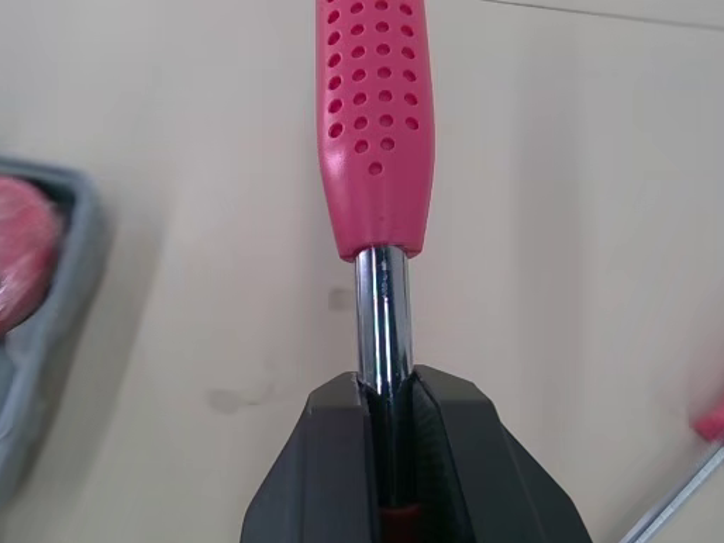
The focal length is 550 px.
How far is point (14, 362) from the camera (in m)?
0.17
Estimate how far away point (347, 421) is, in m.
0.07
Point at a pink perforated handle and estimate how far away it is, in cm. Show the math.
Location: (376, 118)
Edges: (317, 130), (433, 130)
Size in the image = 433 − 317 = 116 px
Physical size ≈ 2.1 cm
Depth = focal length × physical size ÷ size in the image = 550 × 2.1 ÷ 116 = 10.0 cm
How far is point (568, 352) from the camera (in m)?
0.18
